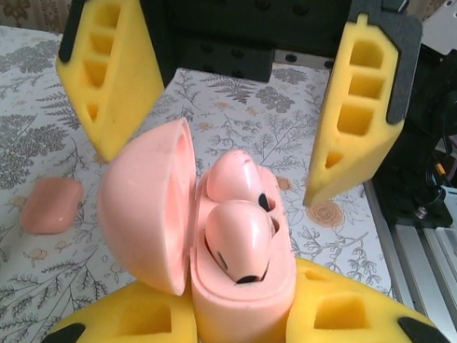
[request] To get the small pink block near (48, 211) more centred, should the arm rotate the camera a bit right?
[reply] No
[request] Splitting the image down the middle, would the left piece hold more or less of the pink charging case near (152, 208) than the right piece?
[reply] More
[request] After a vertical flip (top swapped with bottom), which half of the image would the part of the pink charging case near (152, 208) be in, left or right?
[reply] Left
